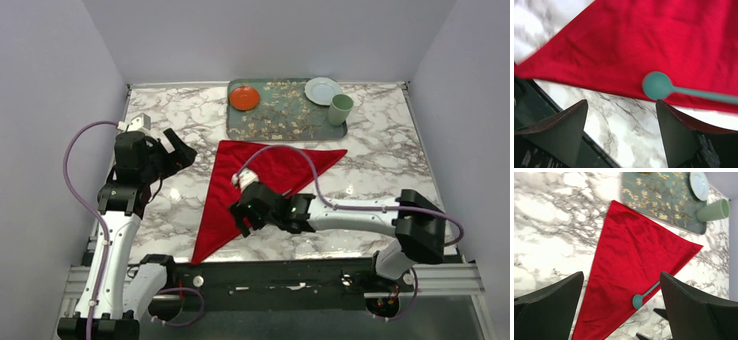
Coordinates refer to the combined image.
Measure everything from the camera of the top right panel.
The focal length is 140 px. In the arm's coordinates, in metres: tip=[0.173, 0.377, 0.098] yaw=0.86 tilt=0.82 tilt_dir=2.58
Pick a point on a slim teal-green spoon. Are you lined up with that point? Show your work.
Slim teal-green spoon: pixel (657, 85)
Where the gripper would land, going straight down: (630, 94)
Error right in the image ≈ 0.043 m
Error up in the image ≈ 0.013 m
Image right, in the arm's axes = (cos(yaw), sin(yaw)) = (cos(0.86), sin(0.86)) = (0.652, 0.758)
Image up, in the arm's axes = (-sin(yaw), cos(yaw)) = (-0.758, 0.652)
Move = error right * image right + error up * image up = 0.043 * (0.652, 0.758) + 0.013 * (-0.758, 0.652) = (0.018, 0.041) m
New position = tip + move = (0.173, 0.377) + (0.018, 0.041) = (0.191, 0.418) m
Length of the move = sqrt(0.018^2 + 0.041^2) = 0.045 m
Lined up (within 0.02 m)? 0.045 >= 0.02, so no
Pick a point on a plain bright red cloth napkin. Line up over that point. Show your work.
Plain bright red cloth napkin: pixel (619, 45)
Where the gripper would land, going straight down: (630, 94)
Error right in the image ≈ -0.016 m
Error up in the image ≈ 0.076 m
Image right, in the arm's axes = (cos(yaw), sin(yaw)) = (cos(0.86), sin(0.86)) = (0.652, 0.758)
Image up, in the arm's axes = (-sin(yaw), cos(yaw)) = (-0.758, 0.652)
Move = error right * image right + error up * image up = -0.016 * (0.652, 0.758) + 0.076 * (-0.758, 0.652) = (-0.068, 0.037) m
New position = tip + move = (0.173, 0.377) + (-0.068, 0.037) = (0.105, 0.414) m
Length of the move = sqrt((-0.068)^2 + 0.037^2) = 0.077 m
Already lined up (within 0.02 m)? 0.077 >= 0.02, so no
